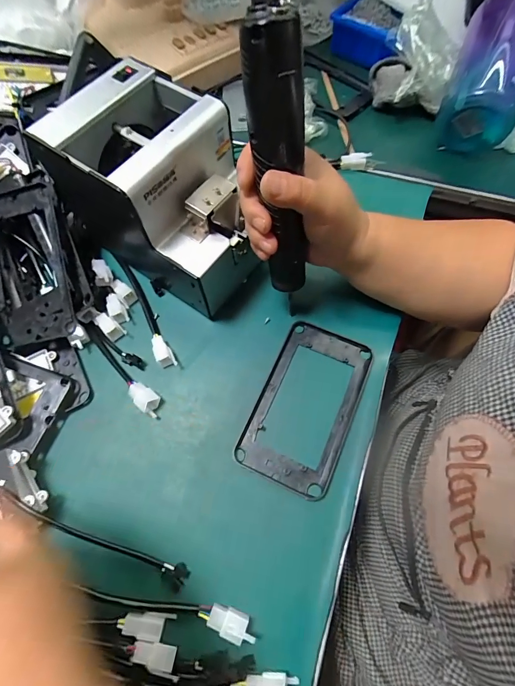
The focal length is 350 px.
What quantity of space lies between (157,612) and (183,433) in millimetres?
137

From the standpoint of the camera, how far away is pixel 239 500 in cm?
31.5

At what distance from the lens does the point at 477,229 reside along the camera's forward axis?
34.2 centimetres

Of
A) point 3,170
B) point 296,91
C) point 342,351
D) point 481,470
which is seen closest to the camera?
point 296,91

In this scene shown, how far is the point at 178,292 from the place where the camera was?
1.286 feet

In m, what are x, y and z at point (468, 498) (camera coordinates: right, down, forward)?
(0.146, 0.108, 0.244)

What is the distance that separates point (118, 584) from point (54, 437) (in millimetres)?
146

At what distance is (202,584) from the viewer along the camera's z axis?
0.286 metres

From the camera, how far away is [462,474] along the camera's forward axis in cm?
25.8

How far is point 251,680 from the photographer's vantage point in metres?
0.256

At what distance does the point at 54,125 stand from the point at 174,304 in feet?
0.607

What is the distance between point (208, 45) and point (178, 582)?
660 mm

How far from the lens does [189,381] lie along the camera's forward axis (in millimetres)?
355

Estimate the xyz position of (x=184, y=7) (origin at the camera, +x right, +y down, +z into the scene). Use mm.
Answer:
(-106, -491, 515)

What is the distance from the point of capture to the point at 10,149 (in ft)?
1.291

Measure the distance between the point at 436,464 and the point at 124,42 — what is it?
2.198 feet

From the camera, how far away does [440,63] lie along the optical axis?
44.9cm

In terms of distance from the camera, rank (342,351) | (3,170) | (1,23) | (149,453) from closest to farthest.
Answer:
(149,453) < (342,351) < (3,170) < (1,23)

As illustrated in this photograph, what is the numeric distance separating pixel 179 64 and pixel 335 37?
24.6 centimetres

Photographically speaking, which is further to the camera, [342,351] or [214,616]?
[342,351]

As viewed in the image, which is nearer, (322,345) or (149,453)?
(149,453)

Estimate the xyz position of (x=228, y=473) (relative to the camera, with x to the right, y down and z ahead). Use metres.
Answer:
(-0.026, 0.120, 0.323)

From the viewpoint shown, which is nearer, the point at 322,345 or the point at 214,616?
the point at 214,616
